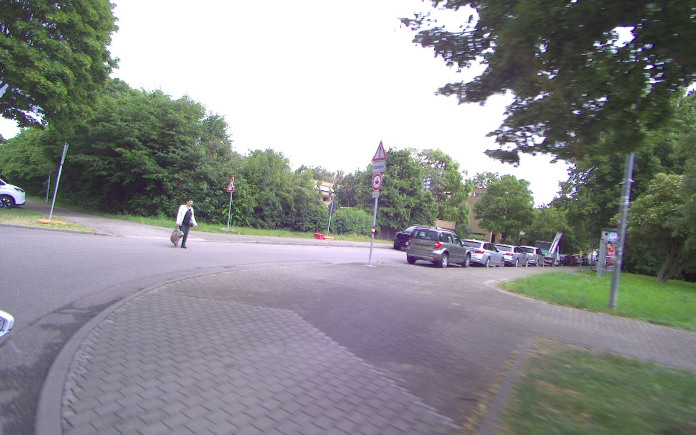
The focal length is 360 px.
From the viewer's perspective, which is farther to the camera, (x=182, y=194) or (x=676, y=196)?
(x=676, y=196)

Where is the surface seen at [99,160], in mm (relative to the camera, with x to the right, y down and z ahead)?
(-13654, -3485, 19497)

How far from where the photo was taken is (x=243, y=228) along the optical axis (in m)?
21.8

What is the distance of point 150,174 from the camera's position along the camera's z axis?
20.5m

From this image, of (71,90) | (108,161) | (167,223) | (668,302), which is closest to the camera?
(668,302)

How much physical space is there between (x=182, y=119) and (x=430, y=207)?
2829cm

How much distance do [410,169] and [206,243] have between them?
27915mm

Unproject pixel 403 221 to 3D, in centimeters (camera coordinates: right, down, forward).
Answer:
(574, -59, 3787)

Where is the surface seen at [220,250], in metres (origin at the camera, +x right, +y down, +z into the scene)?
(-4.67, 0.81, 12.95)

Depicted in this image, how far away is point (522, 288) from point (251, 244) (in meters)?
11.6

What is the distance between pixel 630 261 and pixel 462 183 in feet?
109

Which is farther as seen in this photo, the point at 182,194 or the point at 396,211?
the point at 396,211

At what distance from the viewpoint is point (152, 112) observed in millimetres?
21216

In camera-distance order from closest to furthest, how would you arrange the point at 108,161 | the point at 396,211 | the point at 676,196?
the point at 108,161, the point at 676,196, the point at 396,211

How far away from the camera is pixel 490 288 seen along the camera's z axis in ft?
30.4

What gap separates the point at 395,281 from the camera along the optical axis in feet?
30.9

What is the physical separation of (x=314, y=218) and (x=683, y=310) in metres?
23.4

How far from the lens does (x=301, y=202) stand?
87.8ft

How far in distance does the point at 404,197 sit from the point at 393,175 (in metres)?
2.45

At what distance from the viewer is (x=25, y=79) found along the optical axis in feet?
47.9

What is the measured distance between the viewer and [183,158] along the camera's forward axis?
70.4 feet

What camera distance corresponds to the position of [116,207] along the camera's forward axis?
23842 millimetres
